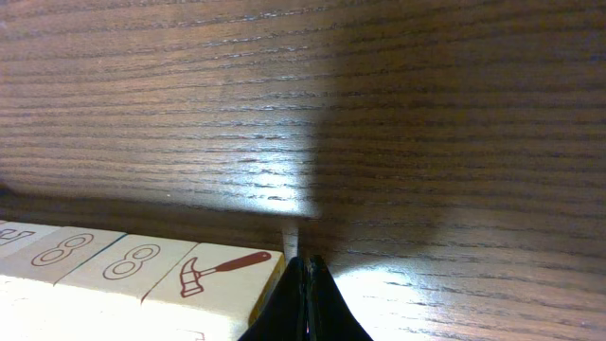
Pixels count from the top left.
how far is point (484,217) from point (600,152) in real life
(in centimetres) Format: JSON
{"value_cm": 2.8}
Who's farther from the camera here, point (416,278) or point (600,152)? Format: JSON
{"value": "point (416,278)"}
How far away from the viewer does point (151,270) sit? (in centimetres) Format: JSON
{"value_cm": 8.8}
